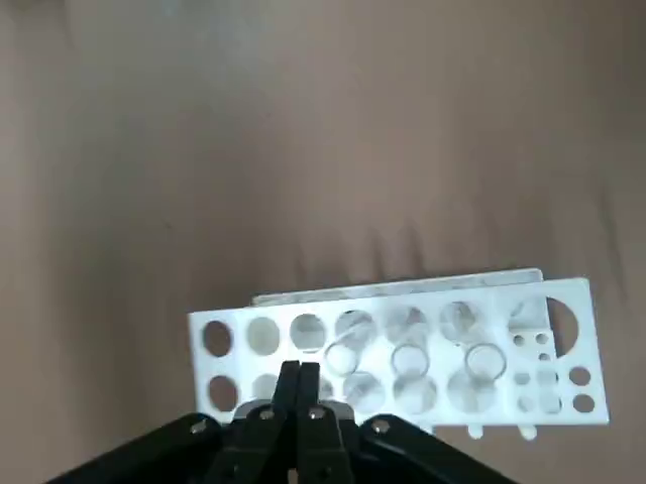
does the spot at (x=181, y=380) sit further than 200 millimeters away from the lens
yes

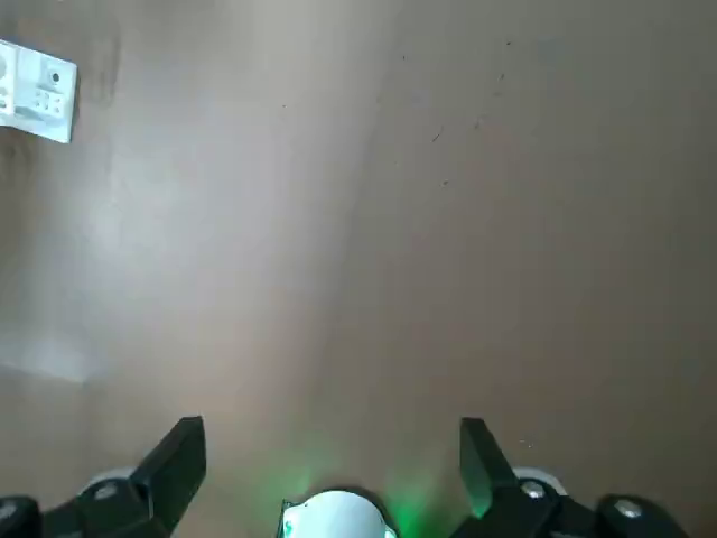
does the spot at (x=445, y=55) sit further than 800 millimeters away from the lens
no

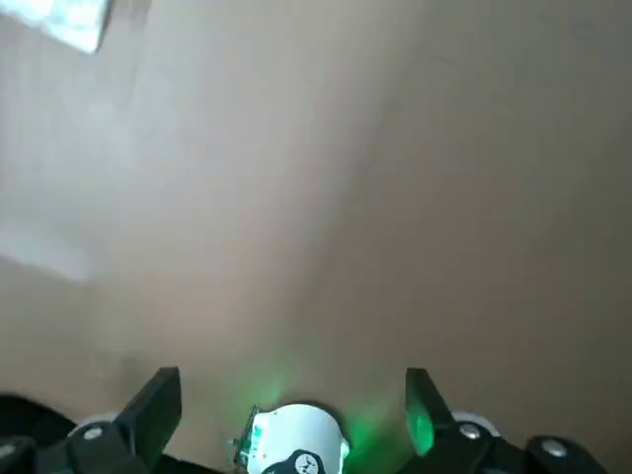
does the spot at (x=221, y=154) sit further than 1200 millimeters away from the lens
no

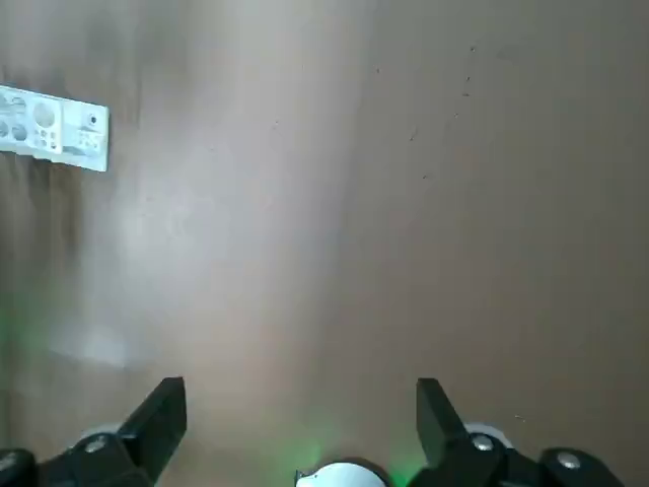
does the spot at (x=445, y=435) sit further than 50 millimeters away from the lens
yes

